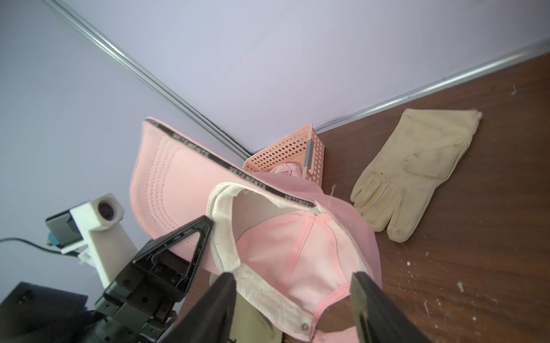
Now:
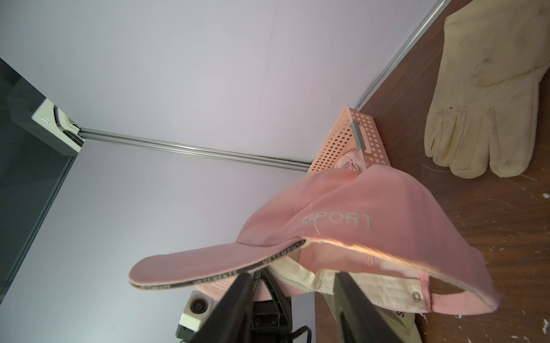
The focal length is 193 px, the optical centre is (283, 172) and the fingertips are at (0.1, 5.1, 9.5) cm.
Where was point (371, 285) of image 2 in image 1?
[275, 301]
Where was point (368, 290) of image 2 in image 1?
[270, 303]
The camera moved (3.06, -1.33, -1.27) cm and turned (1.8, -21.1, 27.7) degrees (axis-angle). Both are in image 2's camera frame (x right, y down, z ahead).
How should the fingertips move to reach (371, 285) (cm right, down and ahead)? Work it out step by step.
In image 1: (275, 301)
Lens distortion: small, but non-square pixels can throw off triangulation
Depth by eye: about 21.9 cm
Right of the camera: about 10.0 cm
Down from the camera: about 12.0 cm
Offset = (right, down, depth) - fingertips = (10.0, 12.0, 21.9) - (0.1, 5.1, 9.5) = (9.9, 6.9, 12.4) cm
Between the fingers? no
